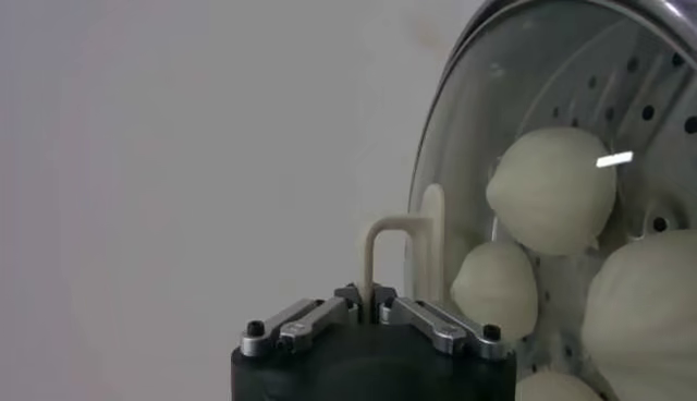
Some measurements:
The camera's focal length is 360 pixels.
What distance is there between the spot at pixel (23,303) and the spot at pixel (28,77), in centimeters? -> ~32.1 cm
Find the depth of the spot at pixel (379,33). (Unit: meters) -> ~0.526 m
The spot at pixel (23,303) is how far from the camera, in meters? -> ~0.498 m
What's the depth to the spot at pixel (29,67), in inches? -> ~20.1 in
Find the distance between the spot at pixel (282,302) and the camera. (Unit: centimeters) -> ~51.4 cm
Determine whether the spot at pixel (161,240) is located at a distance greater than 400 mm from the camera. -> yes
